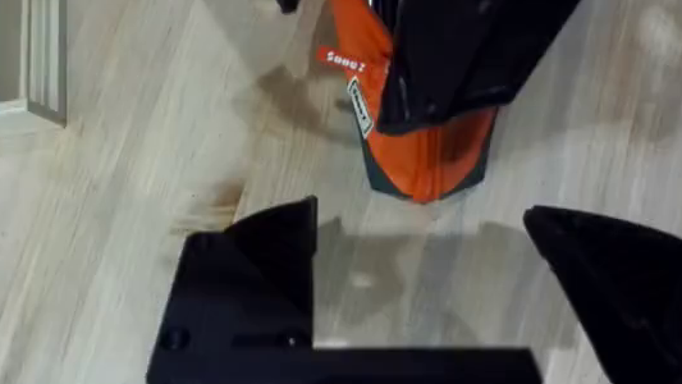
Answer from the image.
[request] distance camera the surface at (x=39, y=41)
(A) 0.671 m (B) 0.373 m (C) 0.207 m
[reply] B
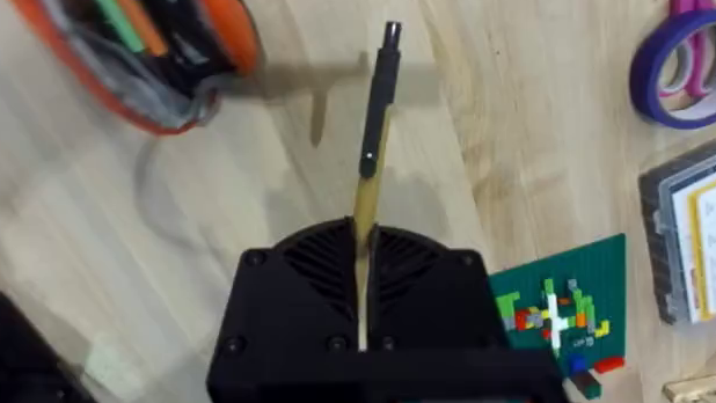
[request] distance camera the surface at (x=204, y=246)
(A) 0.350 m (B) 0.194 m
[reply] A
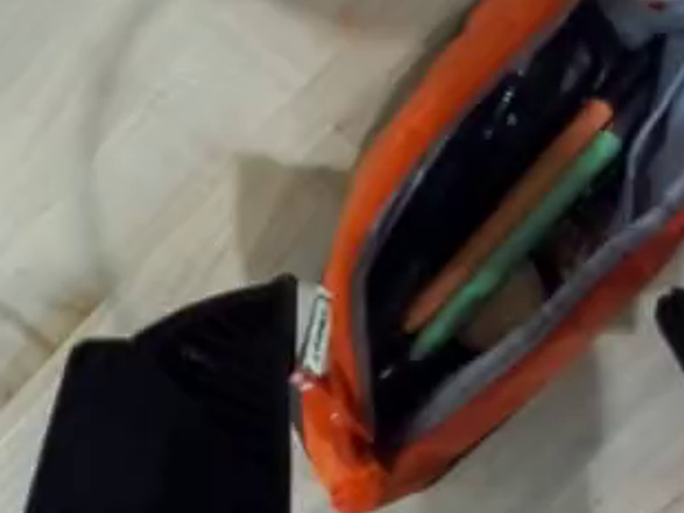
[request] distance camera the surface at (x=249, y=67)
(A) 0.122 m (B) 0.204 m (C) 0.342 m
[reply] C
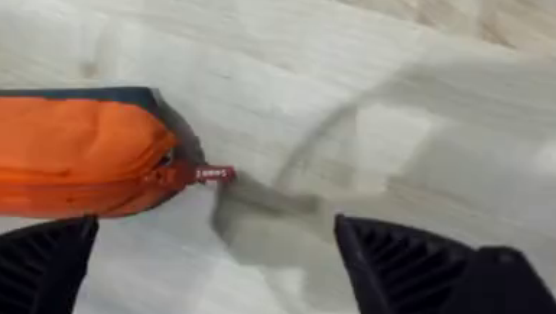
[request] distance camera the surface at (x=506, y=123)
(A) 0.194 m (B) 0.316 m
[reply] B
